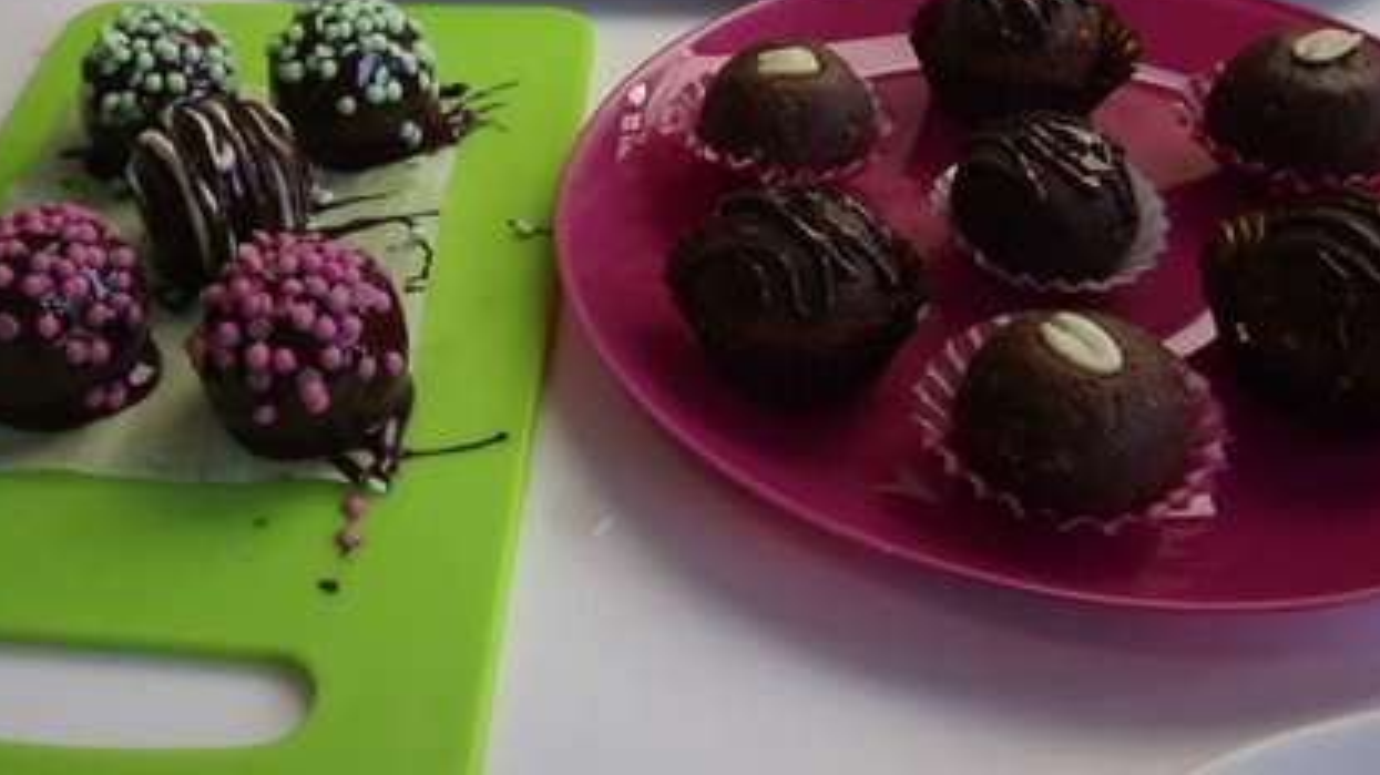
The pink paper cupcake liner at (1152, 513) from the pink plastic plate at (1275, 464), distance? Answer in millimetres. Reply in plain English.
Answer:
The distance is about 33 mm.
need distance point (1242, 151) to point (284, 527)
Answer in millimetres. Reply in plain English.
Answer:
Straight line: 232 mm.
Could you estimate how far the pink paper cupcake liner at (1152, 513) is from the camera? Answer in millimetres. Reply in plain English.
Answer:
Its depth is about 452 mm.
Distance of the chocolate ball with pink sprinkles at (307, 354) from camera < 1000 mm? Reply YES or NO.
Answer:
YES
